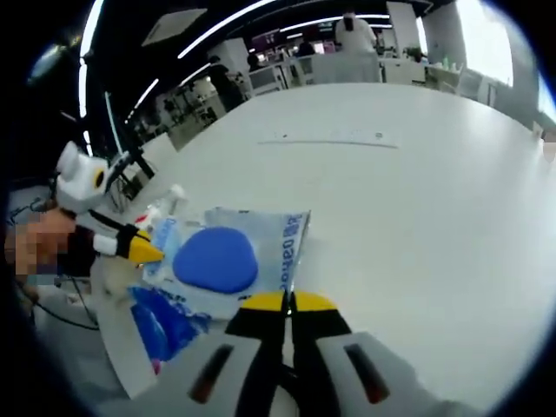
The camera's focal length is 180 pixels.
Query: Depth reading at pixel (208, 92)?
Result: approximately 404.4 cm
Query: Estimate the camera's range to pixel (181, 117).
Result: approximately 431.7 cm
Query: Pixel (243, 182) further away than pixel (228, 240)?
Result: yes
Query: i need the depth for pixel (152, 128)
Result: approximately 394.3 cm
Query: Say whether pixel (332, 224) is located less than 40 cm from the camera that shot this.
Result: yes
